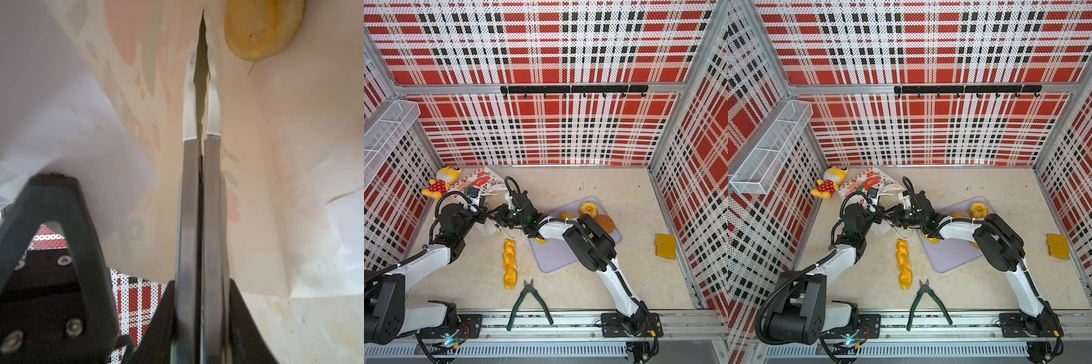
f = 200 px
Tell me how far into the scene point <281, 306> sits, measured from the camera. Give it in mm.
220 mm
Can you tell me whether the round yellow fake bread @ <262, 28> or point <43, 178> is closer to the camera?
point <43, 178>
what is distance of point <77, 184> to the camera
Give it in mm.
83 mm
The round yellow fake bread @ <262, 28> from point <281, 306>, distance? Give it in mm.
263 mm
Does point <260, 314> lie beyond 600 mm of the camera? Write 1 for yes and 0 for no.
0
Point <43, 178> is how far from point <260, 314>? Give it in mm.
288 mm
